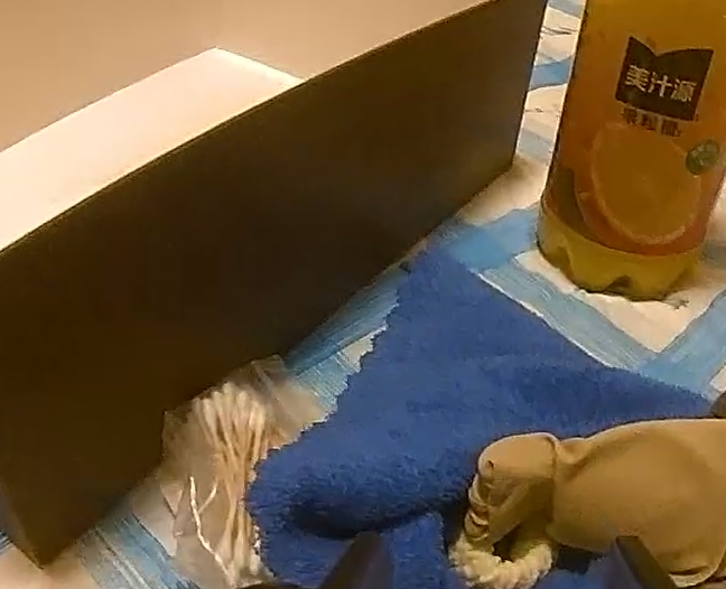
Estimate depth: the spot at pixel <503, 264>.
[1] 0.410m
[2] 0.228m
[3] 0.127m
[1] 0.410m
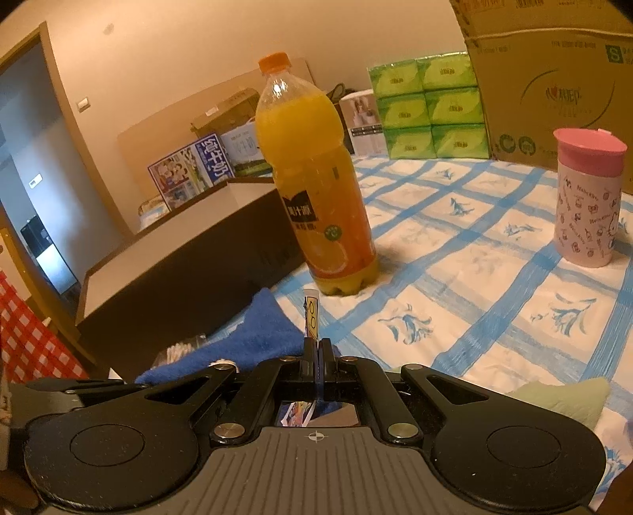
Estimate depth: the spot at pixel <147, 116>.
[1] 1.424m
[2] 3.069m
[1] 1.424m
